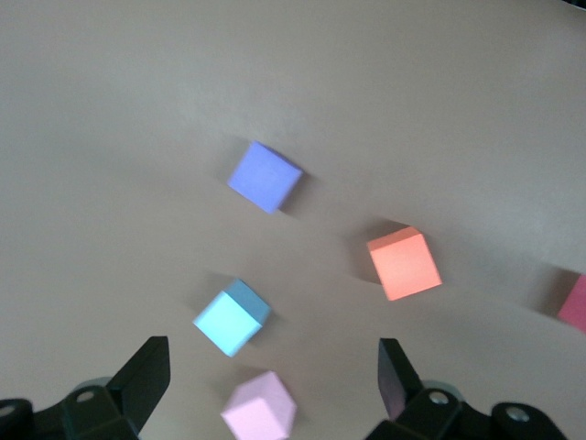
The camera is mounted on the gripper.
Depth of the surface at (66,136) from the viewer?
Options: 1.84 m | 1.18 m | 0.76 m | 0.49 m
0.49 m
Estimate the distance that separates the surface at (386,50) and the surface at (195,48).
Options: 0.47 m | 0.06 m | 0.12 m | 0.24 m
0.24 m
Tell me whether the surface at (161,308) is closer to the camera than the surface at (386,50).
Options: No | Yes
No
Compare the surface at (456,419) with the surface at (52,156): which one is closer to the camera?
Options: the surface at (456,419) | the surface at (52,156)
the surface at (456,419)
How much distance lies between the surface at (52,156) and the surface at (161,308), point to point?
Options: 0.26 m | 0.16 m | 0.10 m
0.26 m
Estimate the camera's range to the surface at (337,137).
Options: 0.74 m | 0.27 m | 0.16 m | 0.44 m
0.44 m
